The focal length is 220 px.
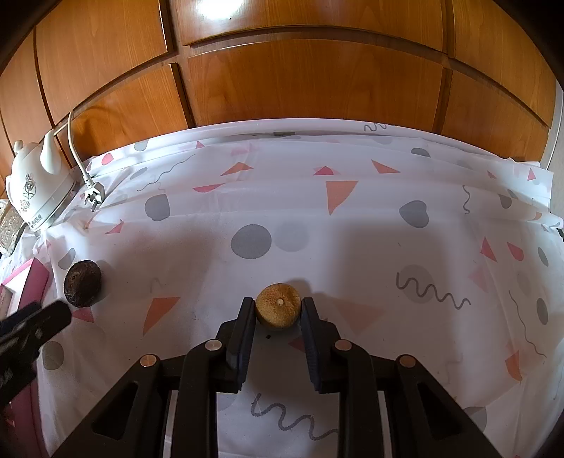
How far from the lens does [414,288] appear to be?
12.6cm

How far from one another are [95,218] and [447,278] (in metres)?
0.363

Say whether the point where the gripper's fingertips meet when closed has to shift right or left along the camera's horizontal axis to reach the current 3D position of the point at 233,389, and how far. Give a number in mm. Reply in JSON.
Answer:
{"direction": "left", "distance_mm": 17}

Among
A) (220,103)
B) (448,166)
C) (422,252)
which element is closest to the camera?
(422,252)

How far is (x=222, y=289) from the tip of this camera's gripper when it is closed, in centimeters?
3.9

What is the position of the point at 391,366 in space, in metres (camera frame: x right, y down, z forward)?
(0.045, 0.048, 0.067)

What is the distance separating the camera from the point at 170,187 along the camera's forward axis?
8.38 inches

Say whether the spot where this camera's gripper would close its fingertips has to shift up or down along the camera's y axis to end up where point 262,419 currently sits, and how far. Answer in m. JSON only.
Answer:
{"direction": "down", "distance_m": 0.054}

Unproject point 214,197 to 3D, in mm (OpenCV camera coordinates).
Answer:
(-53, -41, 175)

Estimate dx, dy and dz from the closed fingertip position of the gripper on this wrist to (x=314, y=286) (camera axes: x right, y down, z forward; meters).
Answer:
(0.023, -0.010, 0.007)

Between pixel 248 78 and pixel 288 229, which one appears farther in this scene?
pixel 248 78

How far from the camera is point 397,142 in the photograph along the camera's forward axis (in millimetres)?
235

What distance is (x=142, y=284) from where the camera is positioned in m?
0.143

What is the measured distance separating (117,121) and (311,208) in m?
0.378

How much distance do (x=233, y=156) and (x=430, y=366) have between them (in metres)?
0.276

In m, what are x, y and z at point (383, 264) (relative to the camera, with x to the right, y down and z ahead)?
(0.075, 0.013, 0.140)

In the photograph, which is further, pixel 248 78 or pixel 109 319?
pixel 248 78

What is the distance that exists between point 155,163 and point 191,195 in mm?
159

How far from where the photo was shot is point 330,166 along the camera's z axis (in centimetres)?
21.7

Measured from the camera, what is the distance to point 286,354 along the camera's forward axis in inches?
4.34

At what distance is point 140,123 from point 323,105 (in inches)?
11.67

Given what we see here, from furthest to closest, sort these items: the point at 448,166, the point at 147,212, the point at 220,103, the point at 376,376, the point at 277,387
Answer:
the point at 220,103 → the point at 448,166 → the point at 147,212 → the point at 277,387 → the point at 376,376

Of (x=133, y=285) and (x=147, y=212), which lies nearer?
(x=133, y=285)

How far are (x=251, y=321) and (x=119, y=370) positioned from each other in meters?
0.104

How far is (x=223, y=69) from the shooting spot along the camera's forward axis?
0.703 ft

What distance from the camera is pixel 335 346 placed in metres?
0.076

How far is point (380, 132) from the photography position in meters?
0.239
